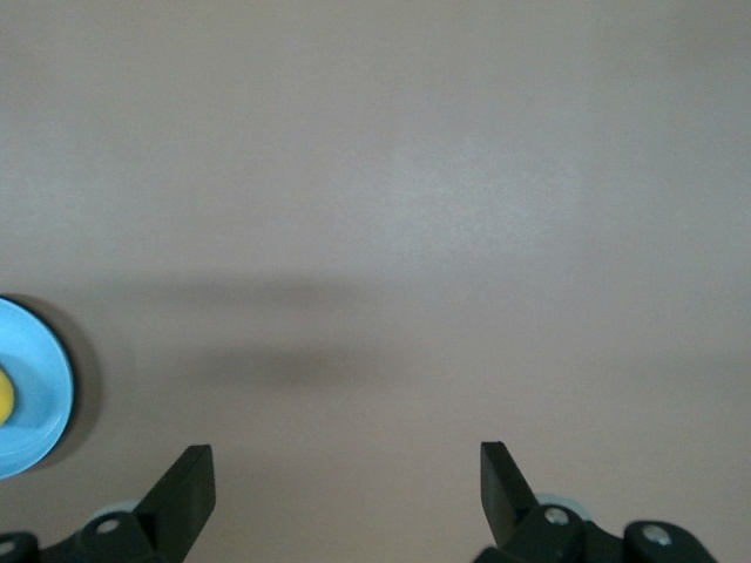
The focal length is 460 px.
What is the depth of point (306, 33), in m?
0.456
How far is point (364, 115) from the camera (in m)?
0.464
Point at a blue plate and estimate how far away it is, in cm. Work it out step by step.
Position in the image: (35, 364)
Edges: (36, 318), (36, 462)
Size in the image = 462 − 318 = 144 px
Physical size ≈ 15.3 cm
Distance = focal length × physical size ÷ size in the image = 460 × 15.3 ÷ 144 = 48.9 cm
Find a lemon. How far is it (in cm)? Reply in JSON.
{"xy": [6, 387], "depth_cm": 46.6}
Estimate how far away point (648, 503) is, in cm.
50.5
